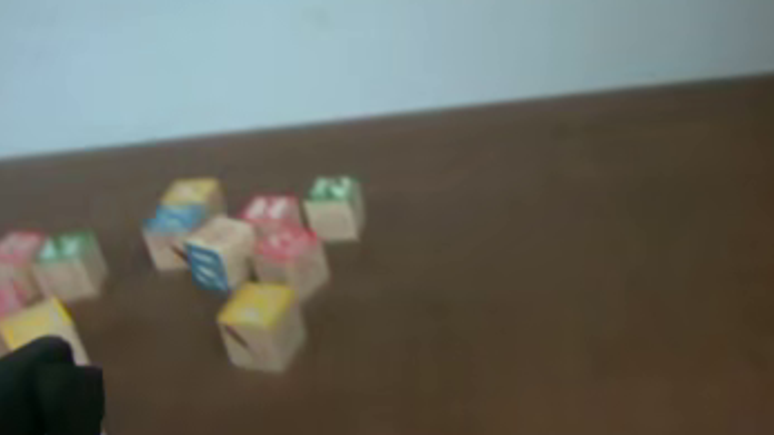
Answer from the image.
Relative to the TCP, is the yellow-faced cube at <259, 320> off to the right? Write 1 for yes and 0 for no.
0
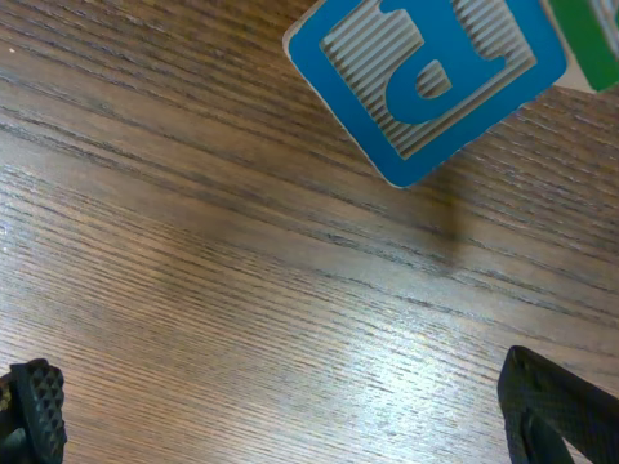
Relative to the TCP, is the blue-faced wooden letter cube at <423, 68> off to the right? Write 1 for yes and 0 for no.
1
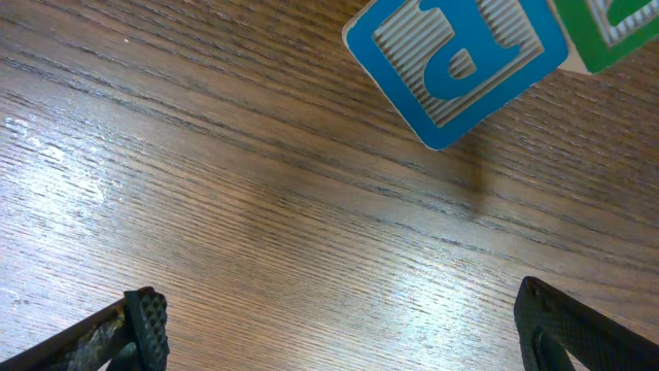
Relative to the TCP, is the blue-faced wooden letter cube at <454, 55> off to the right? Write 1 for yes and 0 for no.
1
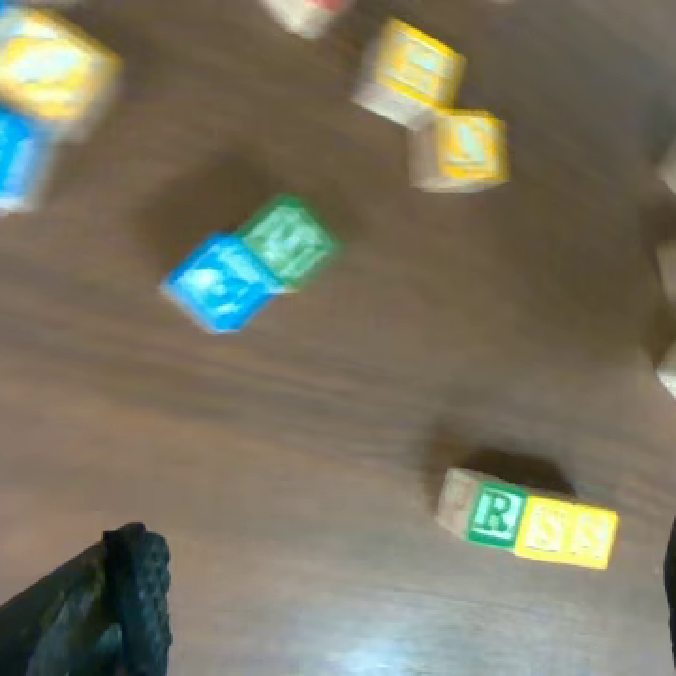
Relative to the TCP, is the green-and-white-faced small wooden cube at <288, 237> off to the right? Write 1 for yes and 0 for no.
0
